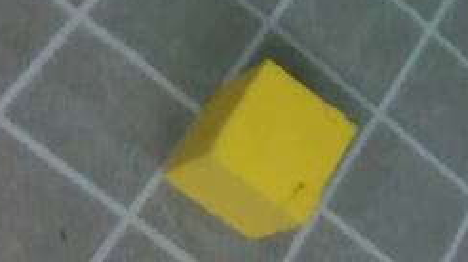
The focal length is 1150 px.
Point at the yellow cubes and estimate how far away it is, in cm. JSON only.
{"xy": [261, 149], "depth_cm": 32.4}
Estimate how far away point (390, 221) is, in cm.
38.2
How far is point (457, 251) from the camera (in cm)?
39.2
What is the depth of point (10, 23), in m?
0.33
